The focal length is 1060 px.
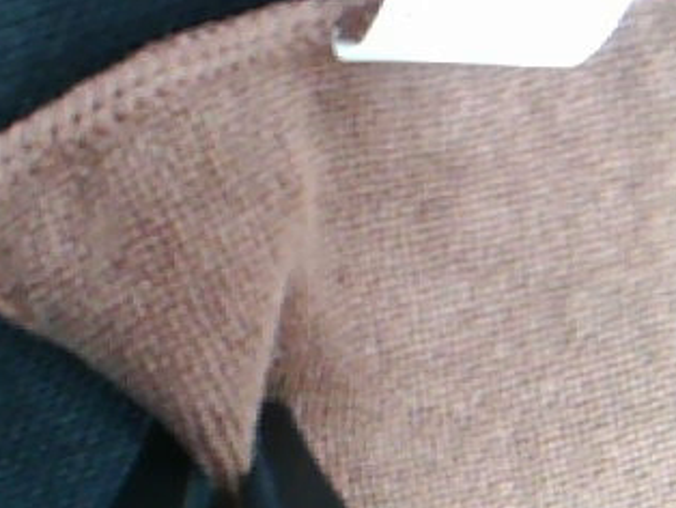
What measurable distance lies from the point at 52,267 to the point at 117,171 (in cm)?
1.3

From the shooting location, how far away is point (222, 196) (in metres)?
0.118

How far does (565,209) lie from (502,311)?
1.6cm

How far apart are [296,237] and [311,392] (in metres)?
0.019

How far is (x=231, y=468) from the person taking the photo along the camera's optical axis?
102 mm

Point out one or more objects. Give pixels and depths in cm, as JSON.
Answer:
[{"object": "towel", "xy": [545, 319], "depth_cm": 14.0}]

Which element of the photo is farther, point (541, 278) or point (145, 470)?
point (541, 278)

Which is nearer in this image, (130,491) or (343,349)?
(130,491)

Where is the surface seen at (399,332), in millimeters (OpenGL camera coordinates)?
(7, -10, -134)

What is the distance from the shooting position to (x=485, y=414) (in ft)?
0.446

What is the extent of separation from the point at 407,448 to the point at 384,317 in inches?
0.63

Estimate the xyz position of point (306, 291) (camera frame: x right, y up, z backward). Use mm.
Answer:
(-4, -5, -129)

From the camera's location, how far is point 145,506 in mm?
92

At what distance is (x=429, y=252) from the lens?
0.136 m

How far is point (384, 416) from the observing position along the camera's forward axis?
0.132 meters

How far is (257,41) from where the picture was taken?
4.86 inches

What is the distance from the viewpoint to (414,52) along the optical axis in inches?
4.96

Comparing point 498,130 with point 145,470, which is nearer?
point 145,470
